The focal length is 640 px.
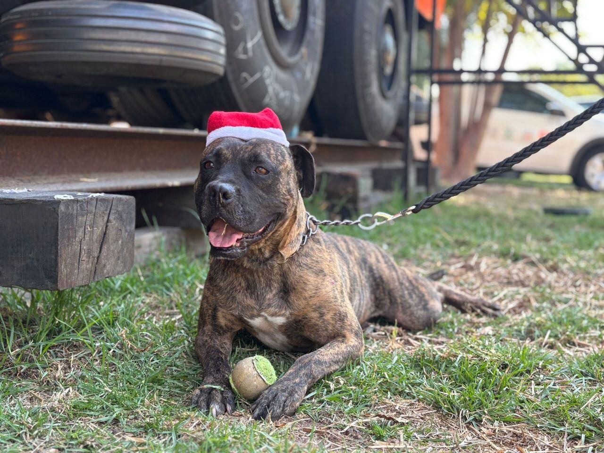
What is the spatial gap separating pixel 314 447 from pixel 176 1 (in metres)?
3.12

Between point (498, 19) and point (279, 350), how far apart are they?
1329cm

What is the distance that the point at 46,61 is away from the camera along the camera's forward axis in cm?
330

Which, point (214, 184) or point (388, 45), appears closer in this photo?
point (214, 184)

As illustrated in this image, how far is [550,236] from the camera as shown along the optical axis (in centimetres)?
615

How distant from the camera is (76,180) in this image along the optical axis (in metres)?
3.35

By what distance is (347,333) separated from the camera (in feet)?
8.89

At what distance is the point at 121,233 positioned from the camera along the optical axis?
252cm

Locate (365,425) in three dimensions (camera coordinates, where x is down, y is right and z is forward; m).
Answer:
(0.70, 0.22, 2.24)

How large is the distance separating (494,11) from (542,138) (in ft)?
38.0

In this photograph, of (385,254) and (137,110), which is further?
(137,110)

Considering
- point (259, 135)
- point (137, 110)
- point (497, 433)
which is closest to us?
point (497, 433)

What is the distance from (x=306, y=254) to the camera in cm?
274

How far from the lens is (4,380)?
7.75 ft

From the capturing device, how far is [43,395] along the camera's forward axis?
232cm

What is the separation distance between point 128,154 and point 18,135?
0.83 metres

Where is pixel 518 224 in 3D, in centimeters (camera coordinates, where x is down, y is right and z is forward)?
(-2, 237, 696)

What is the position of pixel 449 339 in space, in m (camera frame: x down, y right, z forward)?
(0.57, 0.74, 3.20)

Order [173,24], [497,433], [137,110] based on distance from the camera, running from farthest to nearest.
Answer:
[137,110]
[173,24]
[497,433]

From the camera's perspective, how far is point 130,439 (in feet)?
6.56

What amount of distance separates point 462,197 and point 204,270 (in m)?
6.91

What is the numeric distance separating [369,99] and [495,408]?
503 cm

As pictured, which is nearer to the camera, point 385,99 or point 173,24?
point 173,24
